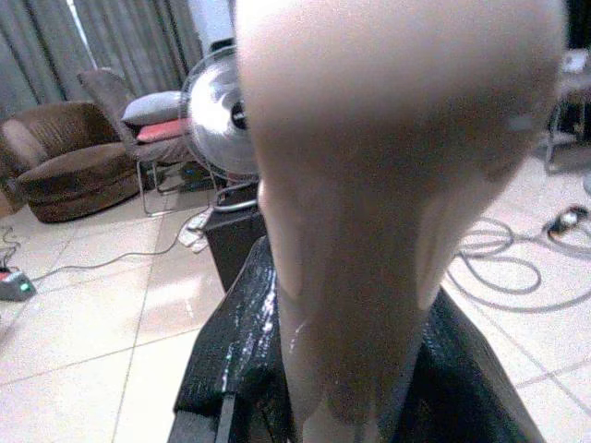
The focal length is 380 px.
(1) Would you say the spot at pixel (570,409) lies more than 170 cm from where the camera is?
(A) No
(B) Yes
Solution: A
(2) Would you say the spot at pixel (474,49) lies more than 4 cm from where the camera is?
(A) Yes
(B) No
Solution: A
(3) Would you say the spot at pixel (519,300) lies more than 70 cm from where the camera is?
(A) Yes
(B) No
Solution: A
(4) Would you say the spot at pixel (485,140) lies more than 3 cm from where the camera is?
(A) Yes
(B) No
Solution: A
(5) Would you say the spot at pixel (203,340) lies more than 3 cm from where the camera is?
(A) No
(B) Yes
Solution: B
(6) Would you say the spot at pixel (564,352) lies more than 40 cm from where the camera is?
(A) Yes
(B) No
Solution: A
